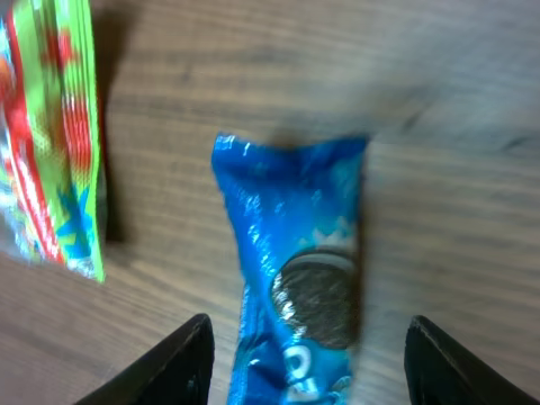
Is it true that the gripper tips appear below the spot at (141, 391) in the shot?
no
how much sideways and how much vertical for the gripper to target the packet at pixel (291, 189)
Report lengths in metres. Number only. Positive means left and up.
0.006, 0.018
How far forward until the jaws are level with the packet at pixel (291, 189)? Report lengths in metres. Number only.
0.055
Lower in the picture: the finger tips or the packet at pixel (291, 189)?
the finger tips
